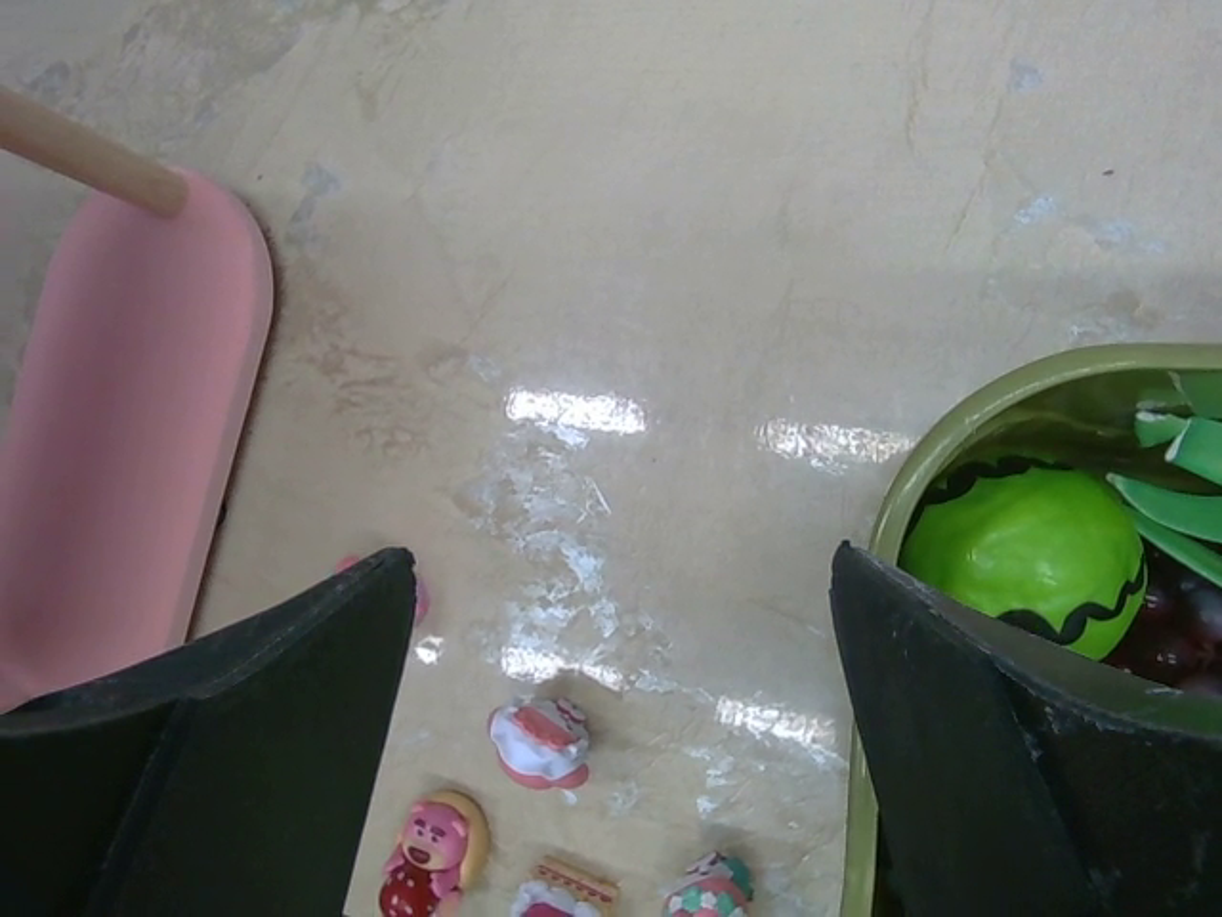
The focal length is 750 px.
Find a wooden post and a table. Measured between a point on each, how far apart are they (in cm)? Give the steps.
Wooden post: pixel (86, 157), depth ≈ 41.5 cm
Table: pixel (621, 575), depth ≈ 42.0 cm
Gap across the image ≈ 38.0 cm
Depth gap = 42.0 − 41.5 = 0.5 cm
Distance = √(gap across the image² + depth gap²) = √(38.0² + 0.5²) = 38.0 cm
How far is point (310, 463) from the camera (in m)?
0.48
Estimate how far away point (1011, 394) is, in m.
0.22
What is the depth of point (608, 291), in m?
0.43
